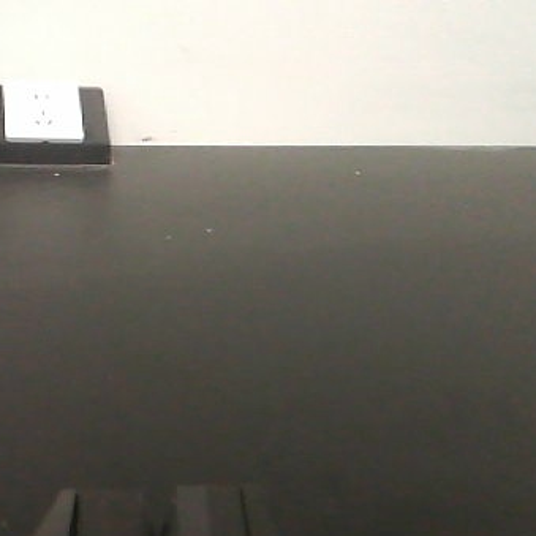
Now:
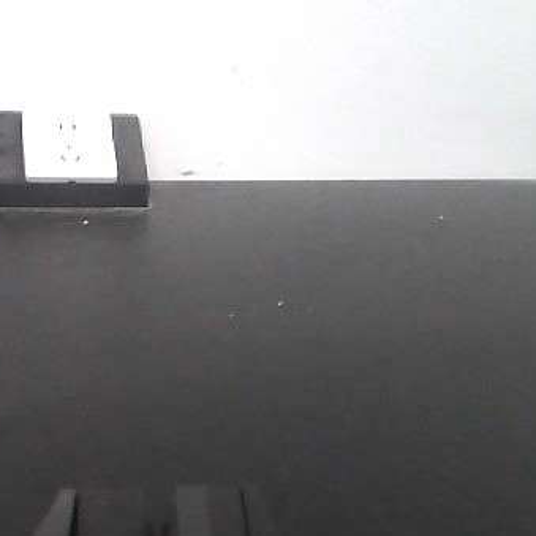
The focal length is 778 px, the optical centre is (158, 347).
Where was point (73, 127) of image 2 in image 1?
[46, 97]
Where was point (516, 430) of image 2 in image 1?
[376, 309]
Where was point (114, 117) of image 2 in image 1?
[82, 90]
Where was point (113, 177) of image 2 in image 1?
[80, 139]
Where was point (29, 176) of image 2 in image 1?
[9, 137]
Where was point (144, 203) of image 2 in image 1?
[107, 161]
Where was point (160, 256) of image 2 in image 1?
[117, 199]
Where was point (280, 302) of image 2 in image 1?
[211, 230]
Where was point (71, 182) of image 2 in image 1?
[45, 142]
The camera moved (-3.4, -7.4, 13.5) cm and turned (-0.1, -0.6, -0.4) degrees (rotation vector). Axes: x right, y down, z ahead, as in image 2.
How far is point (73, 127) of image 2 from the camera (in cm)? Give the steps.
In image 1: (46, 97)
Lens distortion: small
Corrected for the turn = (46, 97) rotated by (0.1, 0.6, 0.4) degrees = (56, 95)
Disparity in y = 95 - 127 = -32 px
Pixels from centre = 95 - 347 = -252 px
Depth = (focal length * move down - pixels from centre * move ahead) / disparity = (778 * (-7.4) - (-252) * 13.5) / (-32) = (-5757.2 - (-3402)) / (-32) = -2355.2 / (-32) = 73.6 cm
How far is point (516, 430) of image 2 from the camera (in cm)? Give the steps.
In image 1: (376, 309)
Lens distortion: small
Corrected for the turn = (376, 309) rotated by (0.1, 0.6, 0.4) degrees = (385, 309)
Disparity in x = 385 - 516 = -131 px
Pixels from centre = 385 - 158 = 227 px
Depth = (focal length * move right - pixels from centre * move ahead) / disparity = (778 * (-3.4) - 227 * 13.5) / (-131) = (-2645.2 - 3064.5) / (-131) = -5709.7 / (-131) = 43.6 cm
